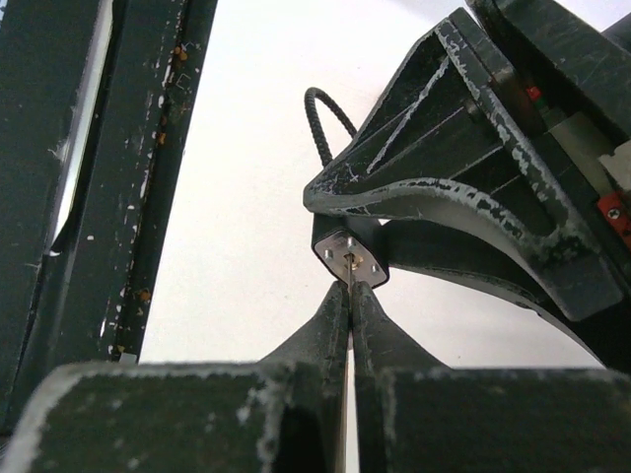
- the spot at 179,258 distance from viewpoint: 38 cm
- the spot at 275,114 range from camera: 41 cm
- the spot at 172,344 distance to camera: 38 cm
